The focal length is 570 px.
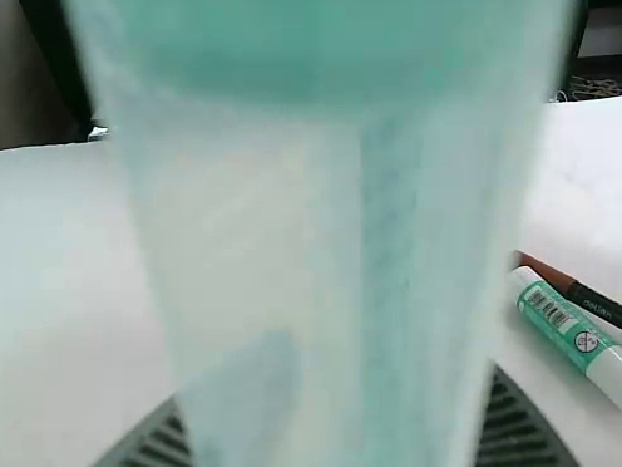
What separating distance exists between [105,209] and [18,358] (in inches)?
3.74

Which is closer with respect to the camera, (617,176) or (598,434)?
(598,434)

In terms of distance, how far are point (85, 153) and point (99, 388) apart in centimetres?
16.5

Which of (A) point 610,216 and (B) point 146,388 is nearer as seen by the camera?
(B) point 146,388

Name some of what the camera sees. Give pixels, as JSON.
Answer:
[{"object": "pouch", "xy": [336, 178]}]

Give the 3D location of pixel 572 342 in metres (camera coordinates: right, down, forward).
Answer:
(0.110, 0.046, 0.241)

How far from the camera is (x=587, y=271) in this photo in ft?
0.946

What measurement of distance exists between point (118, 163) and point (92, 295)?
0.330ft

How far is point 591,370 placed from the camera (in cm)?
23.3

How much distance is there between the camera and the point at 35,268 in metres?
0.279

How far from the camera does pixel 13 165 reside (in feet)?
1.097

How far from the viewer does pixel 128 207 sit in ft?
1.020

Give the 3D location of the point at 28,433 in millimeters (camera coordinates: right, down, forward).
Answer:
(-107, 75, 218)

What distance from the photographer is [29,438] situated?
21.6 cm

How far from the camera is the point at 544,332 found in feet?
0.828

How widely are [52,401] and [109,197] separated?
12.4 cm

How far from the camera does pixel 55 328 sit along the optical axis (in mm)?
254
